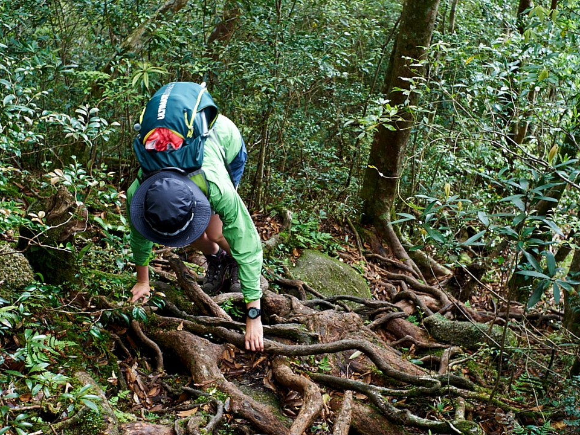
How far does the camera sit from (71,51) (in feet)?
24.2

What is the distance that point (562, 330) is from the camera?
4406 mm

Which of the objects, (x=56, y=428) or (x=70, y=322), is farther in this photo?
(x=70, y=322)

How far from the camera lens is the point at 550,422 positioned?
3449 millimetres

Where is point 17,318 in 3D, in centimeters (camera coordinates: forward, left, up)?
(268, 131, -49)

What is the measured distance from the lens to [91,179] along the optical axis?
11.2 ft

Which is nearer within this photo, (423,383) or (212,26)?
(423,383)

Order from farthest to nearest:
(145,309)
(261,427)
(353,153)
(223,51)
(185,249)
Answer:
(353,153)
(223,51)
(185,249)
(145,309)
(261,427)

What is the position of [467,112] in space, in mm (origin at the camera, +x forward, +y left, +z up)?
(4119, -1366, 805)

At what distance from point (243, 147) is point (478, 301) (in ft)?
15.2

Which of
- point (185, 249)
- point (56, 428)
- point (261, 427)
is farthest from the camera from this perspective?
point (185, 249)

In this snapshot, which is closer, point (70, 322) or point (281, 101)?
point (70, 322)

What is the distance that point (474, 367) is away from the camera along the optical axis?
451 centimetres

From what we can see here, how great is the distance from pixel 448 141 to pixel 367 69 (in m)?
3.17

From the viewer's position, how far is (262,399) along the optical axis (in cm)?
351

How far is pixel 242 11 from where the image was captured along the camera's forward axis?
6297 mm

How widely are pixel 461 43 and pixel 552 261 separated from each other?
3.18 m

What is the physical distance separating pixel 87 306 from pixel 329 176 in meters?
4.40

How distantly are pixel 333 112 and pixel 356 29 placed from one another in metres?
1.22

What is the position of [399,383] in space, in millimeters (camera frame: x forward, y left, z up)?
(3889, -787, -1195)

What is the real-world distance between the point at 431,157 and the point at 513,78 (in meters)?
3.37

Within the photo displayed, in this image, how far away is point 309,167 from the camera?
24.4 ft

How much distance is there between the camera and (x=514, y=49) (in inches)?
180
